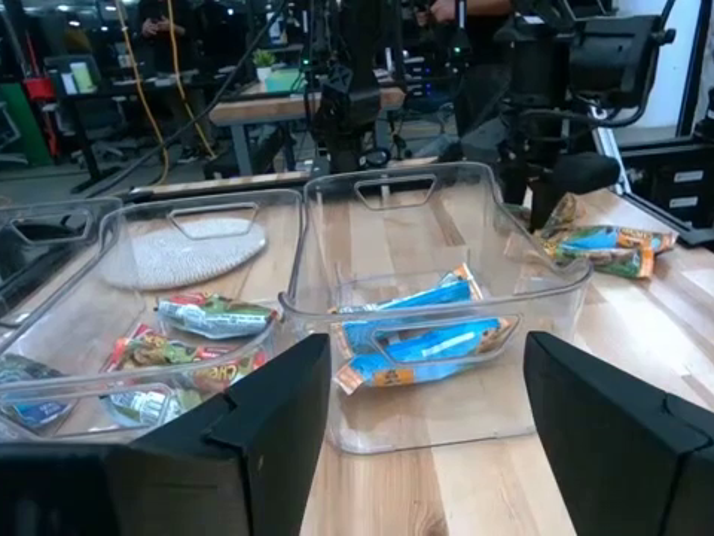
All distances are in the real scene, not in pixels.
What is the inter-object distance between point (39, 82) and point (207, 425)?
4.460 metres

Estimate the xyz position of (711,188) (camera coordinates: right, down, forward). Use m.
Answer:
(0.580, -0.130, 0.746)

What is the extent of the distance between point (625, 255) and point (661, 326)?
0.101m

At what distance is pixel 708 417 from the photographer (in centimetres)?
6.3

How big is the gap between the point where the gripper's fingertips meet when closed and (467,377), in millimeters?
169

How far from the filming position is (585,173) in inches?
18.01

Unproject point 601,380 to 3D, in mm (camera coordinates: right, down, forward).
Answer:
(40, 19, 77)

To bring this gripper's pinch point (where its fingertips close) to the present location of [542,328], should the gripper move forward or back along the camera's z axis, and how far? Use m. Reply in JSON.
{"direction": "forward", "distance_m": 0.132}

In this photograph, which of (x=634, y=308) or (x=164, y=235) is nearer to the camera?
(x=634, y=308)

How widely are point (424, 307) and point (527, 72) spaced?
1.104ft

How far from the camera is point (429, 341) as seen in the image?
0.247 meters

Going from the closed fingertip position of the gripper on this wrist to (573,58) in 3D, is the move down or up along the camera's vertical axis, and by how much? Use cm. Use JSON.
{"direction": "up", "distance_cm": 21.2}

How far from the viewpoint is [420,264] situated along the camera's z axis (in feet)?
1.693

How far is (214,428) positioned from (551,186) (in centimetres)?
49.1

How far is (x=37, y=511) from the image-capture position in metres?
0.037

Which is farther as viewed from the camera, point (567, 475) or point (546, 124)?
point (546, 124)

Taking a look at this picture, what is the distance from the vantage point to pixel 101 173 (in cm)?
385.0

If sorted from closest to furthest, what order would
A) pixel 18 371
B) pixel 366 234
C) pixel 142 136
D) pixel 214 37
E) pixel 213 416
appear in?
pixel 213 416 < pixel 18 371 < pixel 366 234 < pixel 214 37 < pixel 142 136

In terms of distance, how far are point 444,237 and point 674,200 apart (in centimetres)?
46.0

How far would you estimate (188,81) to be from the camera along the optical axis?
3.535m

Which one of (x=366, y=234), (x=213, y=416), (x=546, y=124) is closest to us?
(x=213, y=416)

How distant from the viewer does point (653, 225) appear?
540mm

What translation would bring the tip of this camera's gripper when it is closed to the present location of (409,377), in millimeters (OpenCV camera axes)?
(11, 38, 147)

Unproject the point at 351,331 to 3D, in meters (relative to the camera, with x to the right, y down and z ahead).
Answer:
(-0.002, 0.031, 0.236)

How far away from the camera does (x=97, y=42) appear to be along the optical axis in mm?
3589

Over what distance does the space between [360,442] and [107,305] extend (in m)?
0.284

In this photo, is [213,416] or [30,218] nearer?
[213,416]
